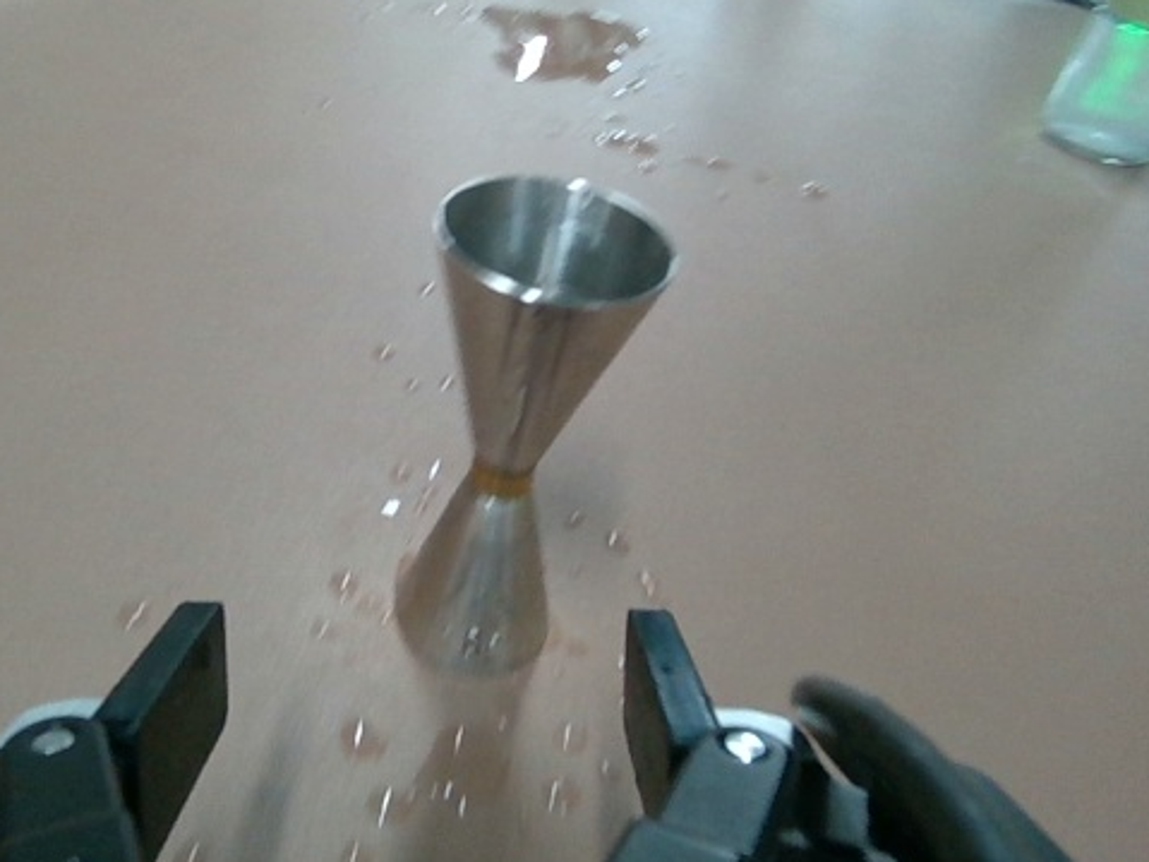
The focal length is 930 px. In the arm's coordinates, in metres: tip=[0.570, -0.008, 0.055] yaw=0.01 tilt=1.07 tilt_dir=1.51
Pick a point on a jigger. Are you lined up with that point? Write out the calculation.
Jigger: at (557, 265)
Going straight down, the gripper lands at: (402, 839)
Gap right in the image ≈ 0.022 m
Gap up in the image ≈ 0.067 m
Image right, in the arm's axes = (cos(yaw), sin(yaw)) = (cos(0.01), sin(0.01)) = (1.000, 0.010)
Image up, in the arm's axes = (-sin(yaw), cos(yaw)) = (-0.010, 1.000)
Move = gap right * image right + gap up * image up = 0.022 * (1.000, 0.010) + 0.067 * (-0.010, 1.000) = (0.021, 0.067) m
Goal = tip + move = (0.570, -0.008) + (0.021, 0.067) = (0.591, 0.059) m
Distance to move = sqrt(0.021^2 + 0.067^2) = 0.070 m
Lined up (within 0.02 m)? 0.070 >= 0.02, so no
